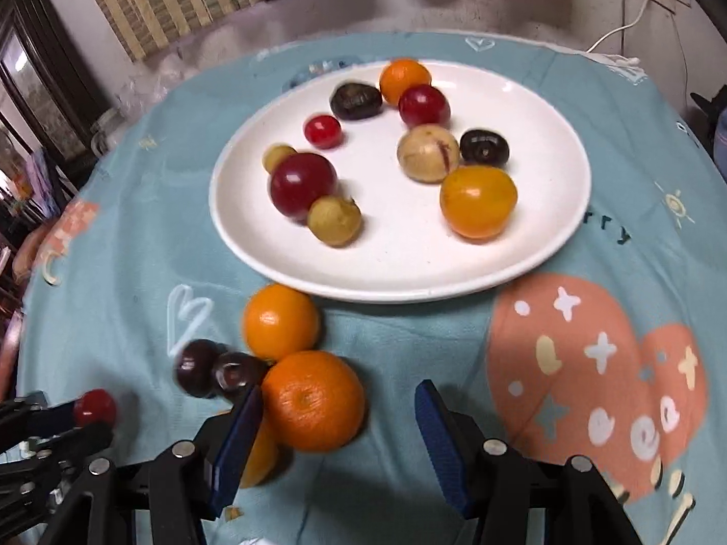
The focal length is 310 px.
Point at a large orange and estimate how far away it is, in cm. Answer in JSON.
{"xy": [313, 400], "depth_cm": 11.7}
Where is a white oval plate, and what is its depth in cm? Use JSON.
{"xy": [396, 276], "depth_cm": 15.6}
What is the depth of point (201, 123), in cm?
32.0
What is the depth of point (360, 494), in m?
0.121
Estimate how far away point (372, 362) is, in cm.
14.6
